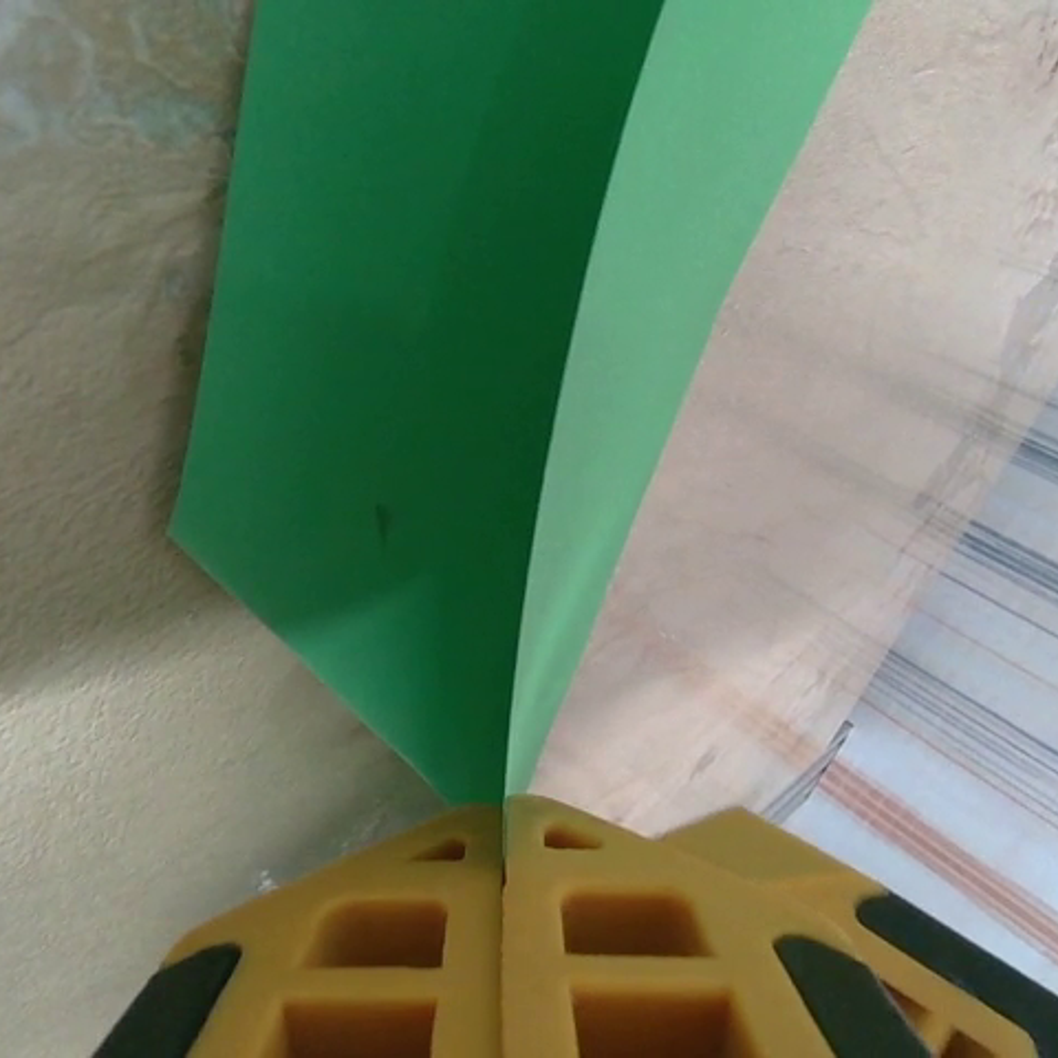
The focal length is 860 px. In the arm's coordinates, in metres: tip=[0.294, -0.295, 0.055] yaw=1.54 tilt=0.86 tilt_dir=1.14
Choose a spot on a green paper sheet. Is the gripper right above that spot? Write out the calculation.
Green paper sheet: pixel (497, 203)
Where the gripper would land: (285, 647)
Gap right in the image ≈ 0.011 m
Gap up in the image ≈ 0.063 m
Image right, in the arm's axes = (cos(yaw), sin(yaw)) = (cos(1.54), sin(1.54)) = (0.031, 1.000)
Image up, in the arm's axes = (-sin(yaw), cos(yaw)) = (-1.000, 0.031)
Move = gap right × image right + gap up × image up = 0.011 × (0.031, 1.000) + 0.063 × (-1.000, 0.031) = (-0.063, 0.013) m
Target = tip + move = (0.294, -0.295) + (-0.063, 0.013) = (0.231, -0.282) m
Length of the move = √((-0.063)² + 0.013²) = 0.064 m
Lined up (within 0.02 m)? 0.064 ≥ 0.02, so no
